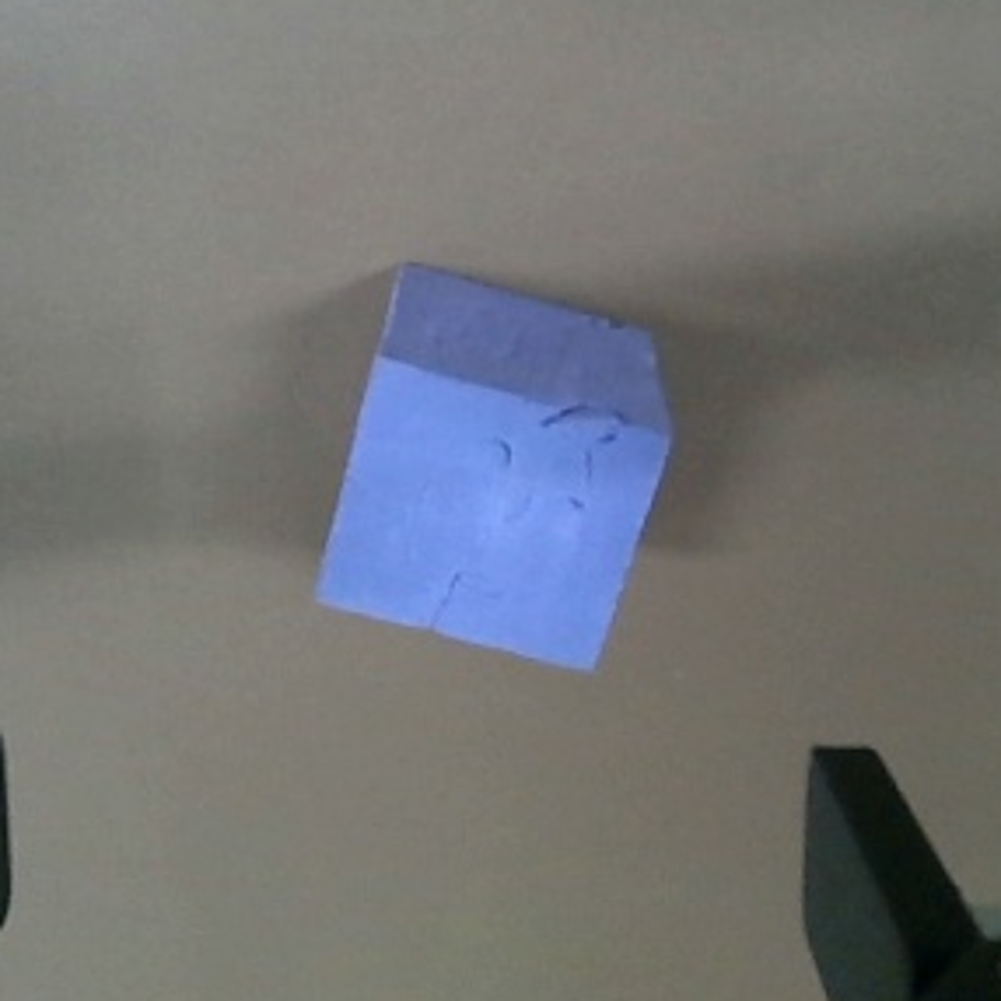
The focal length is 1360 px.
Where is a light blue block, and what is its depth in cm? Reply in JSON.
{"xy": [509, 446], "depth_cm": 27.2}
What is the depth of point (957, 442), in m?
0.34
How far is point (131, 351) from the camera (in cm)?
33.3
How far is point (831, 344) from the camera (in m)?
0.33
